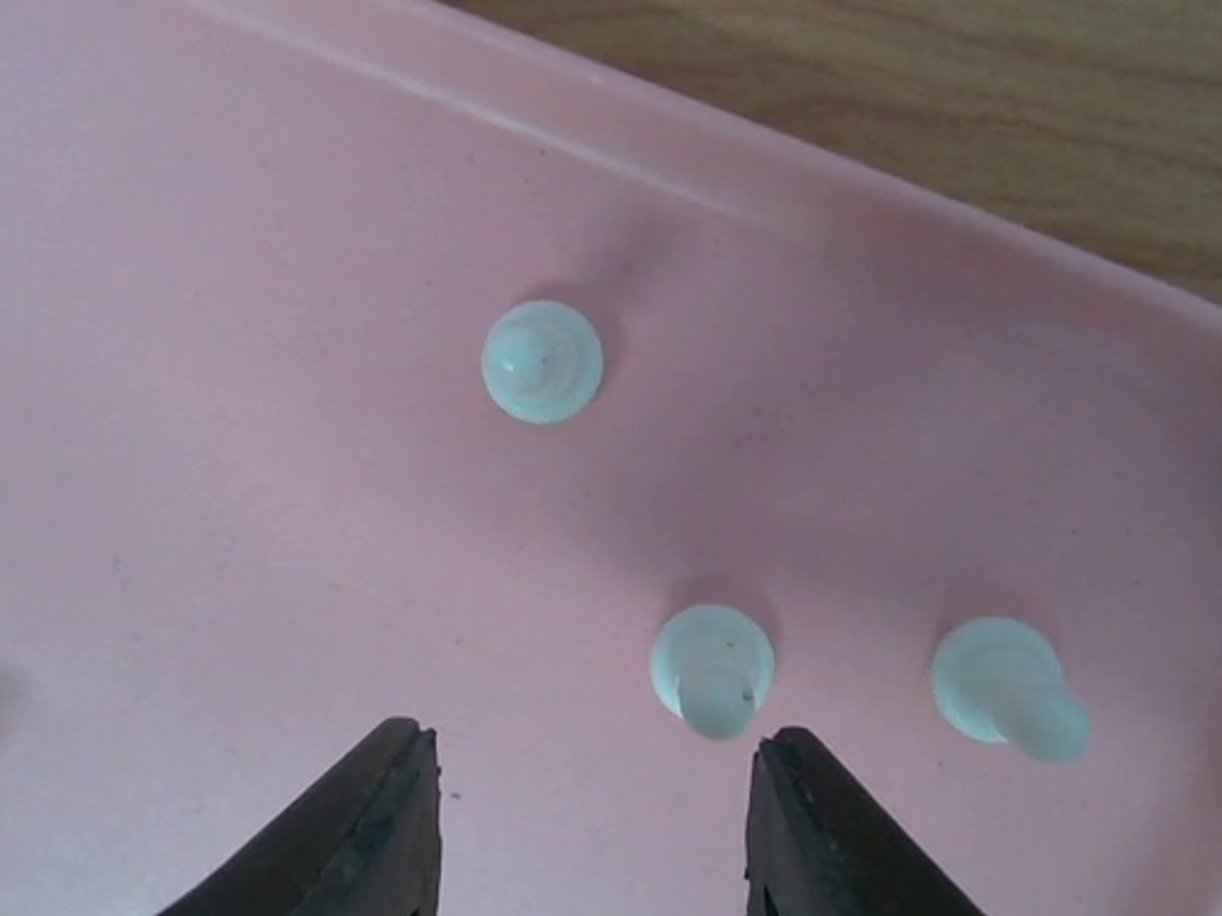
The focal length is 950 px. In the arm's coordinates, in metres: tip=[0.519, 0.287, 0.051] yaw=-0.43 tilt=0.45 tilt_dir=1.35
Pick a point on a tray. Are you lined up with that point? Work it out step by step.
Tray: pixel (186, 203)
Where the gripper would land: (627, 691)
Error right in the image ≈ -0.062 m
Error up in the image ≈ 0.066 m
Image right, in the arm's axes = (cos(yaw), sin(yaw)) = (cos(-0.43), sin(-0.43)) = (0.909, -0.417)
Image up, in the arm's axes = (-sin(yaw), cos(yaw)) = (0.417, 0.909)
Move = error right · image right + error up · image up = -0.062 · (0.909, -0.417) + 0.066 · (0.417, 0.909) = (-0.029, 0.086) m
Target = tip + move = (0.519, 0.287) + (-0.029, 0.086) = (0.490, 0.373) m
Length of the move = √((-0.029)² + 0.086²) = 0.091 m
Lined up (within 0.02 m)? 0.091 ≥ 0.02, so no
